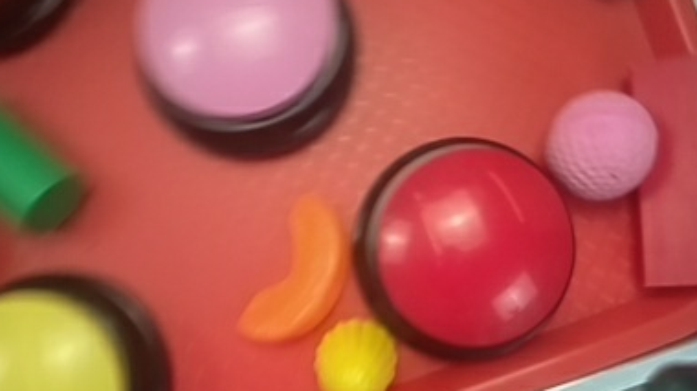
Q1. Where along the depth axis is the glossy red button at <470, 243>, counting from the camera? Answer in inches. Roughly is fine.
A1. I'd say 8 in.

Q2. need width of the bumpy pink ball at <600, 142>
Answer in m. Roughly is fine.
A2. 0.04 m, roughly.

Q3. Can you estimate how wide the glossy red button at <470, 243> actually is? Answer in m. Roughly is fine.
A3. I'd estimate 0.08 m.

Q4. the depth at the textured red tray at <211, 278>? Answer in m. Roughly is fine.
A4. 0.24 m from the camera.

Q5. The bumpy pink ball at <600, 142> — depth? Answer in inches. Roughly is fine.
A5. The depth is 9 in.

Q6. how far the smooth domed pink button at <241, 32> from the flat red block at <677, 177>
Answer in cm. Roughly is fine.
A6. Close to 17 cm.

